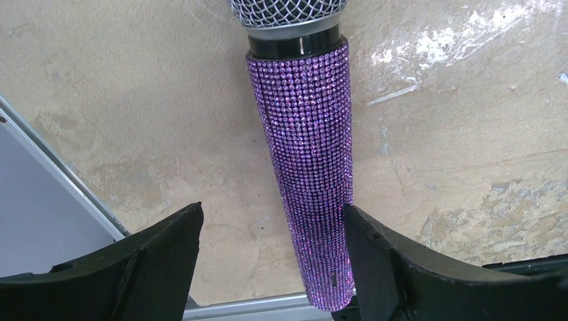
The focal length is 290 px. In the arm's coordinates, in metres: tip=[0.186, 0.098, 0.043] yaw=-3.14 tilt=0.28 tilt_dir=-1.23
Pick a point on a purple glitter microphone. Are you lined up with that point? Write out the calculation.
Purple glitter microphone: at (299, 53)
Where the gripper would land: (274, 201)
Error right in the picture ~ 0.011 m
Error up in the picture ~ 0.078 m
Picture right, in the arm's axes = (cos(yaw), sin(yaw)) = (cos(-3.14), sin(-3.14)) = (-1.000, -0.002)
Picture up, in the arm's axes = (-sin(yaw), cos(yaw)) = (0.002, -1.000)
Move = error right * picture right + error up * picture up = 0.011 * (-1.000, -0.002) + 0.078 * (0.002, -1.000) = (-0.011, -0.078) m
Target = tip + move = (0.186, 0.098) + (-0.011, -0.078) = (0.175, 0.020) m
Distance to move = sqrt((-0.011)**2 + (-0.078)**2) = 0.079 m
Lined up (within 0.02 m)? 0.079 >= 0.02, so no
